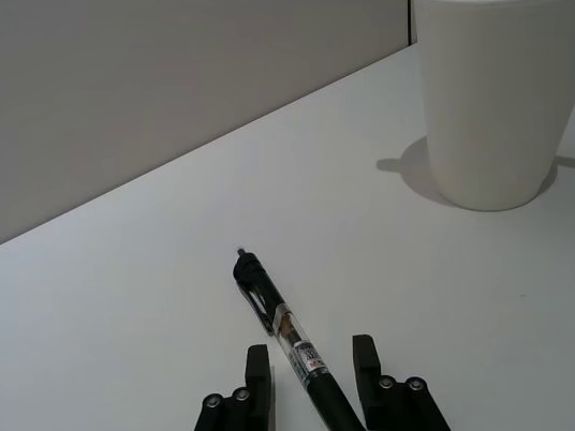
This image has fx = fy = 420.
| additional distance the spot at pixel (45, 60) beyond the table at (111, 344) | 5.5 cm. |
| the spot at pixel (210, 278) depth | 24.1 cm. |
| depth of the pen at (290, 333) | 19.6 cm. |
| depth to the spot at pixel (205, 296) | 23.3 cm. |
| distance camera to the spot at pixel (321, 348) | 20.3 cm. |
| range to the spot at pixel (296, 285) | 23.1 cm. |
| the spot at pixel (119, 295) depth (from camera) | 24.2 cm. |
